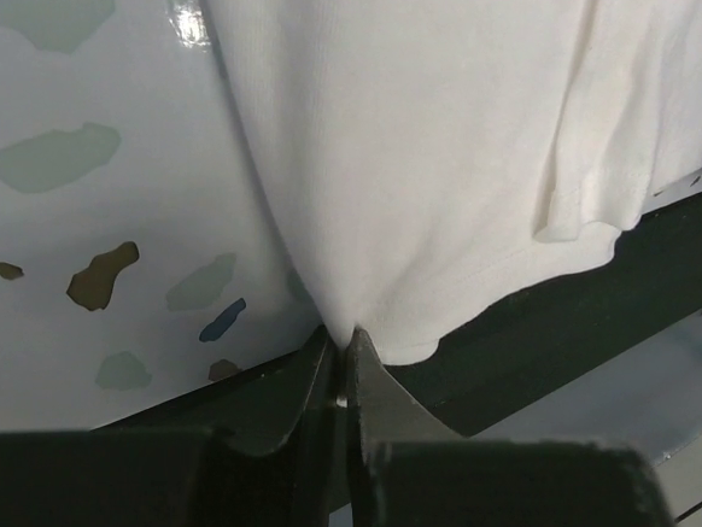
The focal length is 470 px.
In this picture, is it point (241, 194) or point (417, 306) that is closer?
point (241, 194)

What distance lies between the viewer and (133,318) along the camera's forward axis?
0.114 metres

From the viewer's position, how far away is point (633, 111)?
141 millimetres

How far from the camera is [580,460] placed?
0.106 ft

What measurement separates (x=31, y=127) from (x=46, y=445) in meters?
0.068

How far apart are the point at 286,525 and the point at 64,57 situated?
79 mm

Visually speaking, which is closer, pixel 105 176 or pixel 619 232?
pixel 105 176

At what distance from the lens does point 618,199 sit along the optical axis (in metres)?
0.154

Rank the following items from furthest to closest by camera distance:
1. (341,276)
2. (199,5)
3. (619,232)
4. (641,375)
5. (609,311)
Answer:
(641,375)
(609,311)
(619,232)
(341,276)
(199,5)

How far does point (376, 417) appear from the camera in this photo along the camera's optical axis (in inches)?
3.10

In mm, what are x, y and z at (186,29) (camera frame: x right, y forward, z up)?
(-29, 84, 42)

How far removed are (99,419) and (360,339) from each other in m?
0.073

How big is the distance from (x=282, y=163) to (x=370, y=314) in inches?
2.23

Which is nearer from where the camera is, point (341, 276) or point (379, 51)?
point (379, 51)

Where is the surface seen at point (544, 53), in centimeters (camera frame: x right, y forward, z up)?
(5.0, 11.9, 5.5)

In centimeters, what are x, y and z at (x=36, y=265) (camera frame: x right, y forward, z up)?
(-6.3, 9.6, 0.0)

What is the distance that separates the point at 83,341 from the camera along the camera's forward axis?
0.366ft

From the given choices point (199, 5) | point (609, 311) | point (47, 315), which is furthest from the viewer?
point (609, 311)

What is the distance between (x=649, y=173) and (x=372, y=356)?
4.39 inches

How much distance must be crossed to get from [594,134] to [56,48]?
14.1 cm

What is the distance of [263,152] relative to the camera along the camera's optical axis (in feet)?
0.332

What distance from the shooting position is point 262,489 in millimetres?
46

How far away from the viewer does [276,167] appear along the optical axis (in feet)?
0.340
